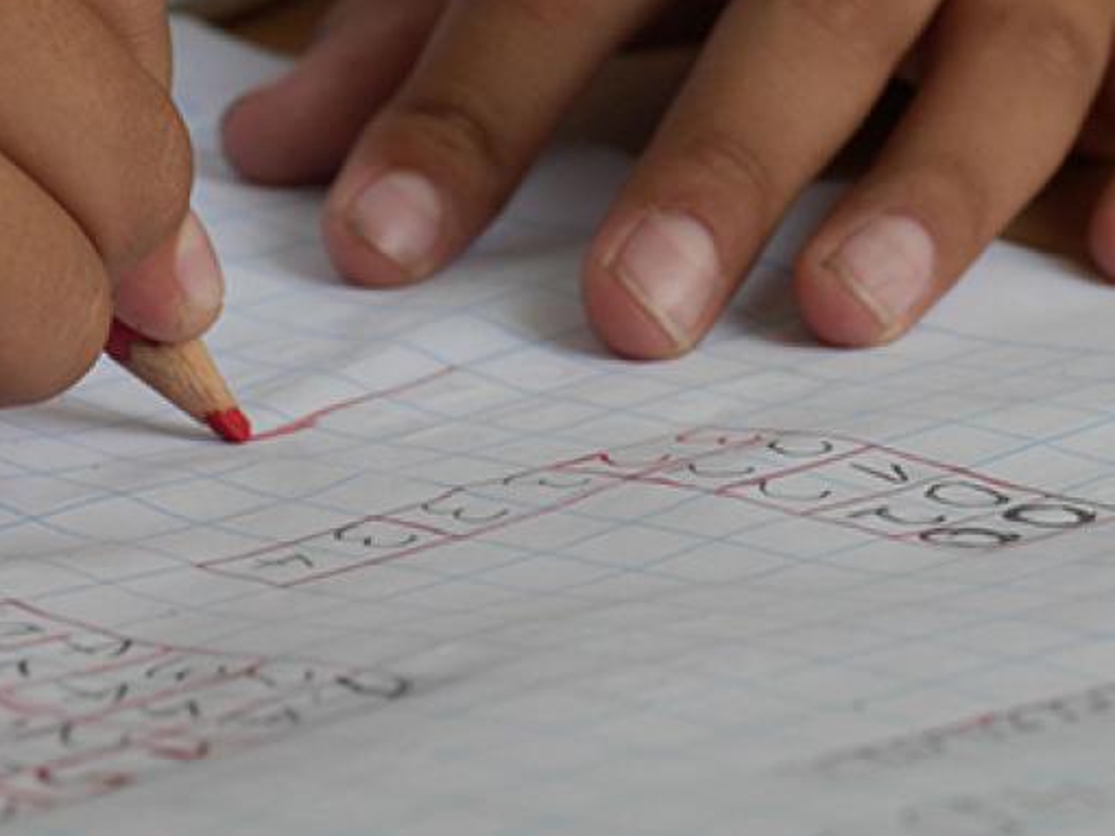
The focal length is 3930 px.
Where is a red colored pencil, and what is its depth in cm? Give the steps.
Position in the image: (182, 378)
Edge pixels: (112, 326), (249, 431)
Size in the image = sqrt((249 - 112)^2 + (431 - 326)^2) = 173 px
Physical size: about 2.2 cm
Distance from the camera = focal length * physical size / size in the image = 3930 * 2.2 / 173 = 50.0 cm
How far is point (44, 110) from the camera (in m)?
0.473
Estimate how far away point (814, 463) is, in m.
0.482
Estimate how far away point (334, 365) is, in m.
0.524
